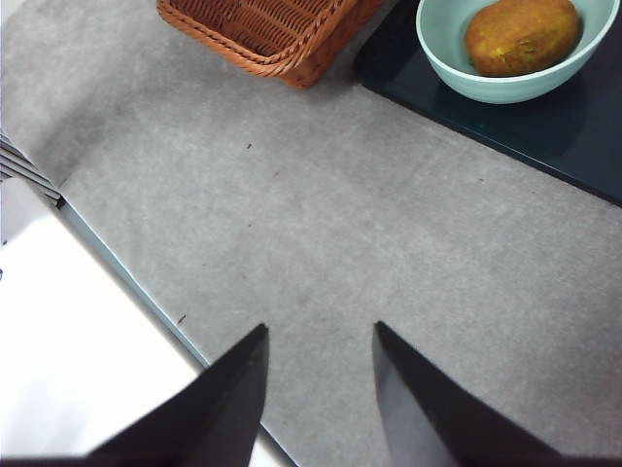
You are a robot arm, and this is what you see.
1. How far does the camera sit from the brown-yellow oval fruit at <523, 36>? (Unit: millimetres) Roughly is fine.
The distance from the camera to the brown-yellow oval fruit at <523, 36> is 291 millimeters.
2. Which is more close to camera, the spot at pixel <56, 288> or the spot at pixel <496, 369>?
Of the spot at pixel <496, 369> and the spot at pixel <56, 288>, the one nearer the lens is the spot at pixel <496, 369>.
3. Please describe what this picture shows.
The picture shows a grey surface viewed from above, with a brown woven basket at the top, a light green bowl holding a brownish-yellow oval item on a dark tray at the upper right, a white surface at the lower left, and two dark gripper fingers at the bottom edge.
